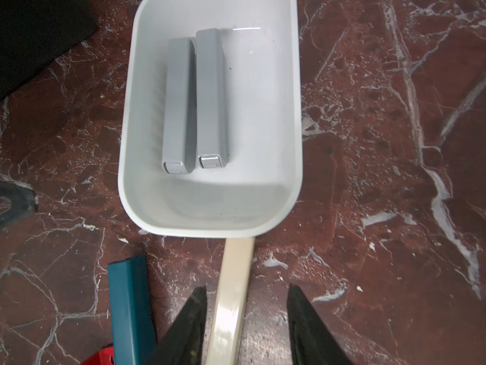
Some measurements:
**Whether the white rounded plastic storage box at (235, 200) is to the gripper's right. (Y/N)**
N

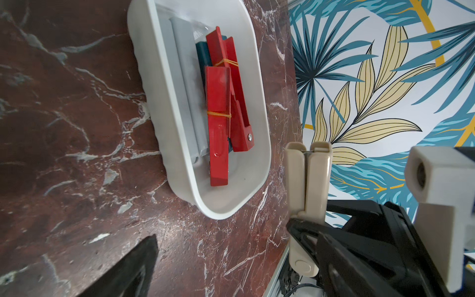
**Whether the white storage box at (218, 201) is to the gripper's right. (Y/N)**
N

